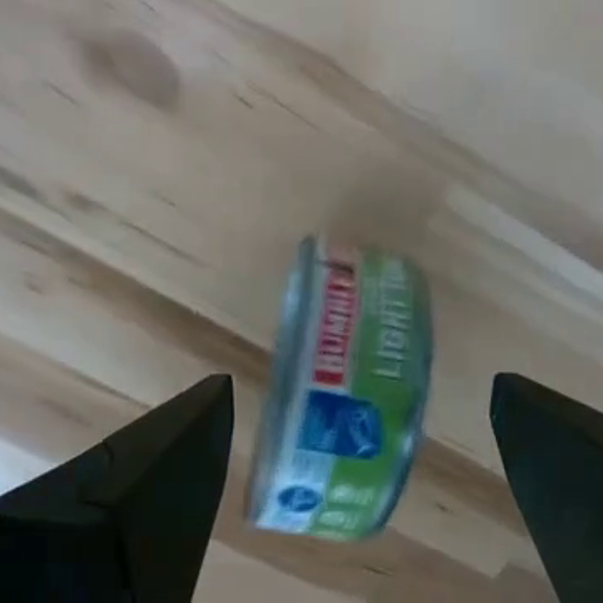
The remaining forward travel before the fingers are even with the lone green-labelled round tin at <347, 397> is 1.4 cm.
